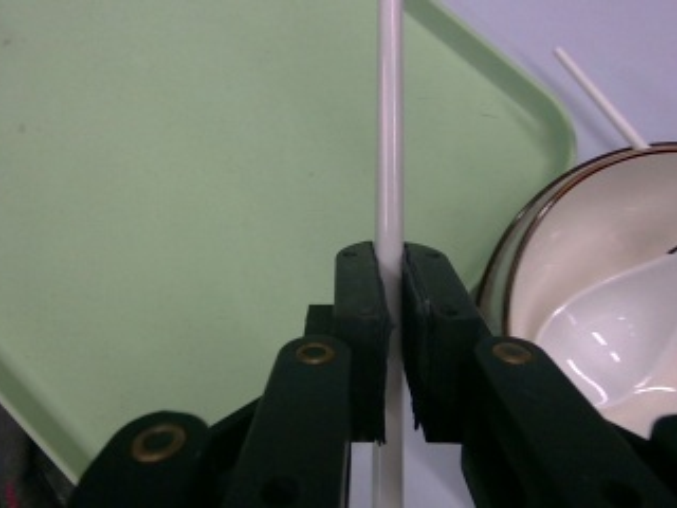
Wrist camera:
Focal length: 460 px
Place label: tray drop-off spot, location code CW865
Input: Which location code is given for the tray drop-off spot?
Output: CW865
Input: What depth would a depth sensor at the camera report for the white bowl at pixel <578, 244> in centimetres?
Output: 16.5 cm
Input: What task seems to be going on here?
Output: The gripper seems to be picking up or moving a thin white stick near some tableware.
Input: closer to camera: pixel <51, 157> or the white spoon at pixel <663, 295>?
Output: The white spoon at pixel <663, 295>
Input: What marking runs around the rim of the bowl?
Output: A dark brown line
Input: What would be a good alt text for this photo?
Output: A black gripper holds a thin white stick above a table with a green tray and some dishes.
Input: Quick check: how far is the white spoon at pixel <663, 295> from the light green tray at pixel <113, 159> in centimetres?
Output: 24.1 cm
